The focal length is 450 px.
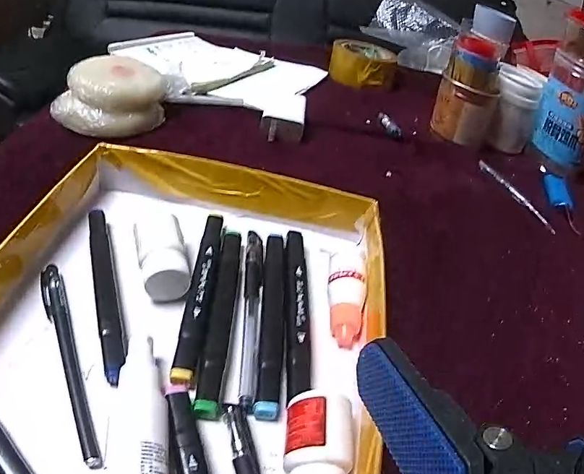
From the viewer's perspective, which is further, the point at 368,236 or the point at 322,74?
the point at 322,74

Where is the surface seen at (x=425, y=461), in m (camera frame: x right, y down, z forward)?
(0.030, 0.046, 0.082)

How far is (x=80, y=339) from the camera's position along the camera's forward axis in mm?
234

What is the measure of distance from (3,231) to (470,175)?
1.583 ft

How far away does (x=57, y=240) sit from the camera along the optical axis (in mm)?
286

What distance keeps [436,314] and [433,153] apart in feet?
0.86

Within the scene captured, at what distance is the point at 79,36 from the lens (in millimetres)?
1350

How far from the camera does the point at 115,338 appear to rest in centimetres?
22.9

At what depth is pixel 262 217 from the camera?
0.35m

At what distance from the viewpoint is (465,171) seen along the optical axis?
502 mm

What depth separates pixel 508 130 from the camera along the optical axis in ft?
1.80

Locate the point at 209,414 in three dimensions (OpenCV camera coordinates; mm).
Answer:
(-38, 91, 213)

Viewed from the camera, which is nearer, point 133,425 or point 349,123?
point 133,425

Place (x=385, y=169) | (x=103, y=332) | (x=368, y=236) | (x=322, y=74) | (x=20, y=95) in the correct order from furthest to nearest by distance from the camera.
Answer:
(x=20, y=95), (x=322, y=74), (x=385, y=169), (x=368, y=236), (x=103, y=332)

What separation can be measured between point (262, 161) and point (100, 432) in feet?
0.98

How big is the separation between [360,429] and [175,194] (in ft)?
0.74

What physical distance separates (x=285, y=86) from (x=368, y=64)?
5.50 inches

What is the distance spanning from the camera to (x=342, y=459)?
0.619ft

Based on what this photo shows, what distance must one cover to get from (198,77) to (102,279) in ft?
1.21

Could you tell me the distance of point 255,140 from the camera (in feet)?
1.50

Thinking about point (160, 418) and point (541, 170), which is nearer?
point (160, 418)

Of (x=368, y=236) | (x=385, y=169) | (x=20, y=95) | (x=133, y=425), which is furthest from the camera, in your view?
(x=20, y=95)

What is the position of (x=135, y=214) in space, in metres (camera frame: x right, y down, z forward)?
(-0.120, -0.017, 0.327)
